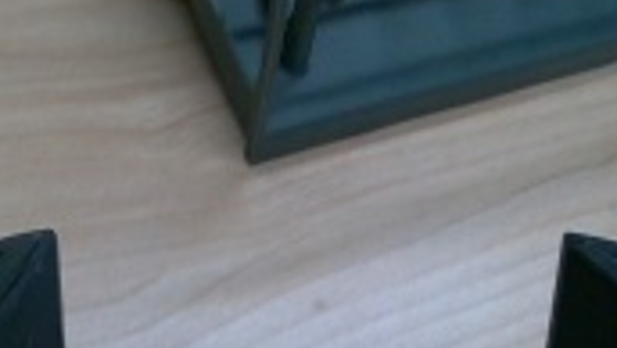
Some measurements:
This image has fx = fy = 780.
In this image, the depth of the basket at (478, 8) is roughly 26 centimetres.
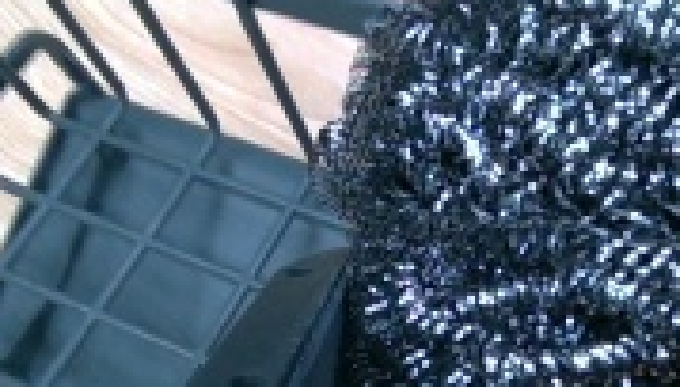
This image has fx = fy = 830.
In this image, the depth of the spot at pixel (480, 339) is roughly 7 centimetres.
